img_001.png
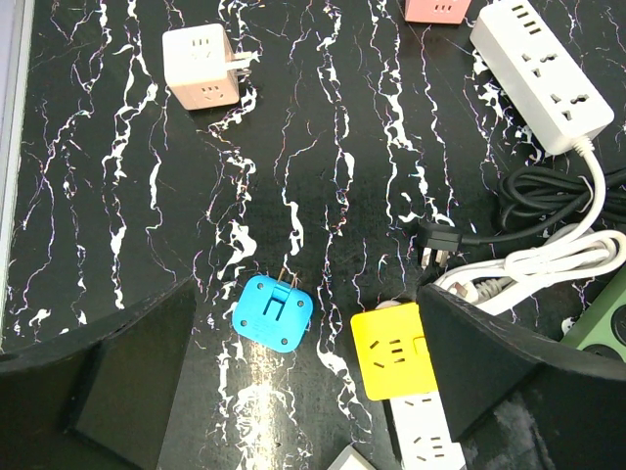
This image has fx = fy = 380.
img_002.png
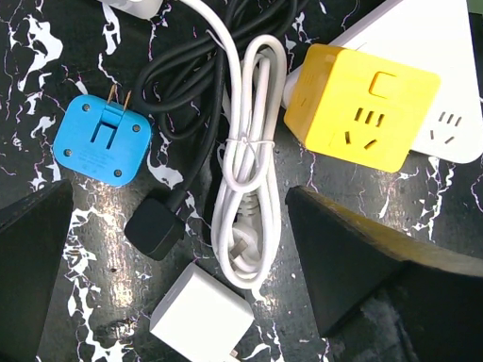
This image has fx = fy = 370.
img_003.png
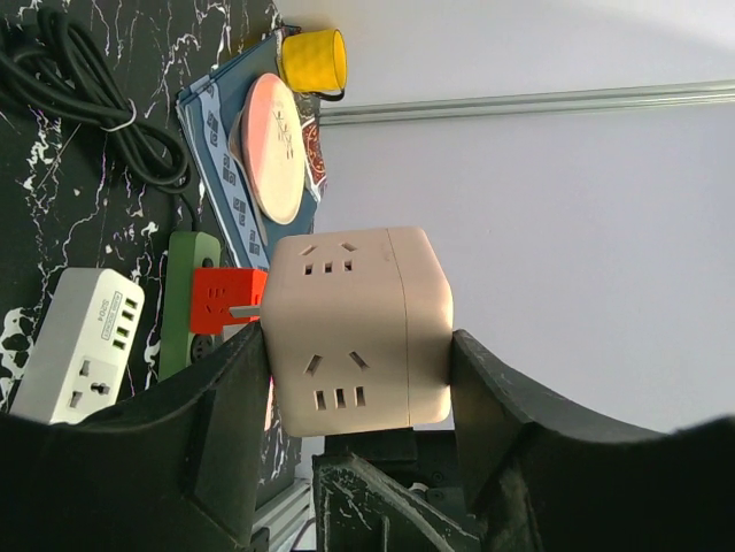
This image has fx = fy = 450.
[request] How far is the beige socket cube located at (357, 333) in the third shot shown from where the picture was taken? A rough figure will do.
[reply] 128 mm
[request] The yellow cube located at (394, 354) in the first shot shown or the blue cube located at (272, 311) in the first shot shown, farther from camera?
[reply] the blue cube
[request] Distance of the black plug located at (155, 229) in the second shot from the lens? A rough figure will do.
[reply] 258 mm
